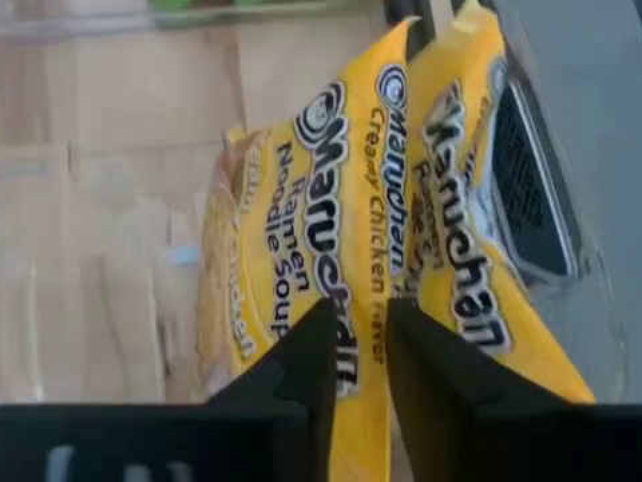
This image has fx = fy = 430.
### How much distance lies between the surface at (146, 40) and the surface at (234, 305), point to point in millimeters? Reply in plain English.
The distance of the surface at (146, 40) from the surface at (234, 305) is about 182 millimeters.

### Measure the surface at (185, 241) to the surface at (12, 209), straight line. In millimeters, please. Reply in plain English.
distance from the surface at (185, 241) to the surface at (12, 209) is roughly 87 millimeters

### Would you say the surface at (278, 229) sits under 270 millimeters away from the camera? Write 1 for yes and 0 for no.
1

### Has the surface at (12, 209) got more than 90 millimeters of space between it and the camera? Write 1 for yes and 0 for no.
1

### The surface at (602, 326) is less than 200 millimeters from camera, true? Write 1 for yes and 0 for no.
1

### how far away is the surface at (278, 229) from the surface at (602, 326)
In millimeters, please. Reply in plain English.
A straight line from the surface at (602, 326) to the surface at (278, 229) would be 115 millimeters long.

### Depth difference? the surface at (146, 40) vs. the surface at (234, 305). In millimeters, please. Reply in plain English.
Along the optical axis, the surface at (146, 40) lies beyond the surface at (234, 305) by 94 millimeters.

